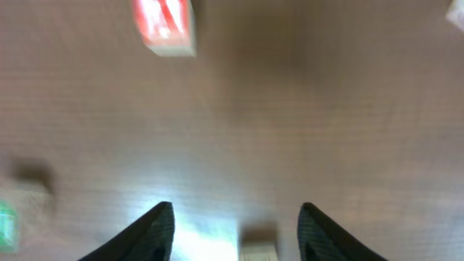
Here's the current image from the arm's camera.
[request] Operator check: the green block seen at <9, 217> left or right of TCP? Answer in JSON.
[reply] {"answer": "left"}
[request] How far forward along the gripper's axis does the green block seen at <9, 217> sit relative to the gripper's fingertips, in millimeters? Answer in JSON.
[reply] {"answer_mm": 40}
